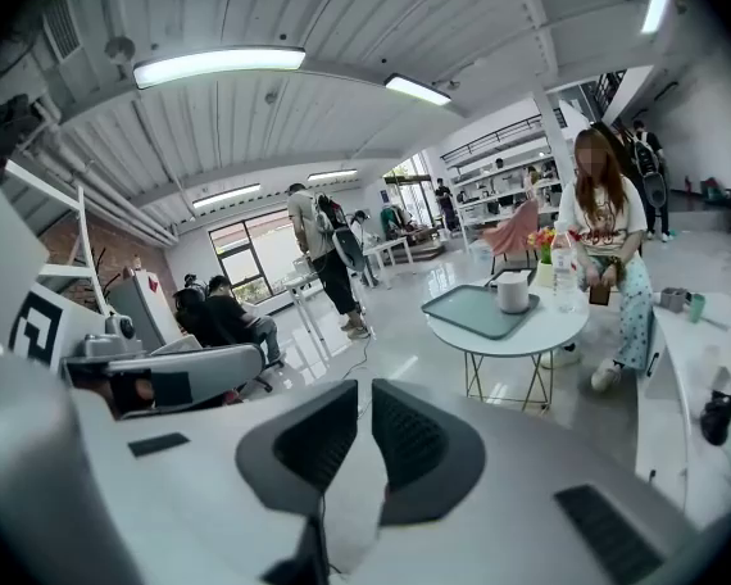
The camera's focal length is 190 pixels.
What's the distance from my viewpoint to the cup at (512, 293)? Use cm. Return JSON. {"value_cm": 43.5}
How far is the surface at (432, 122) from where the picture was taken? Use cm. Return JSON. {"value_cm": 297.6}
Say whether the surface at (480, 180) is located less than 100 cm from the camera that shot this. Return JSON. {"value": false}
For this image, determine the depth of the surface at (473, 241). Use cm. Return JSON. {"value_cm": 361.9}
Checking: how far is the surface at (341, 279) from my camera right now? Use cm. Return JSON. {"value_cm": 183.4}
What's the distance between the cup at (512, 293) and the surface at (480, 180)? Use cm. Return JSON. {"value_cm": 373.0}
